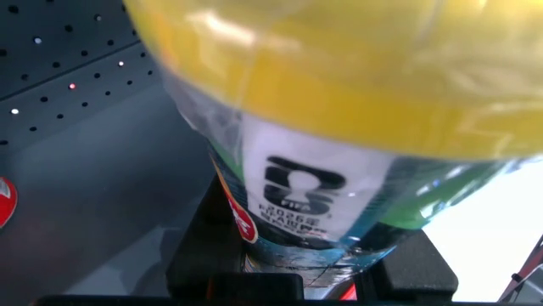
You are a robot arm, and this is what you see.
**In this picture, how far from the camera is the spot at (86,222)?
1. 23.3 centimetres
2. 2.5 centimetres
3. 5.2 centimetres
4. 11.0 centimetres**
1

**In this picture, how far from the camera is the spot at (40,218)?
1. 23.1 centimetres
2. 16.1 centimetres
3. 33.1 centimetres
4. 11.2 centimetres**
1

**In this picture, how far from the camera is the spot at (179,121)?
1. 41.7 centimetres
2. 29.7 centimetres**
2

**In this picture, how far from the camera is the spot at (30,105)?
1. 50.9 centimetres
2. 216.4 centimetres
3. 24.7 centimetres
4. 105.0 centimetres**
3

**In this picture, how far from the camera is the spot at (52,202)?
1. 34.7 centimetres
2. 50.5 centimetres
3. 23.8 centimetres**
3

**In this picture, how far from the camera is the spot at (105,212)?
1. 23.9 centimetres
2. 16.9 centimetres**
1

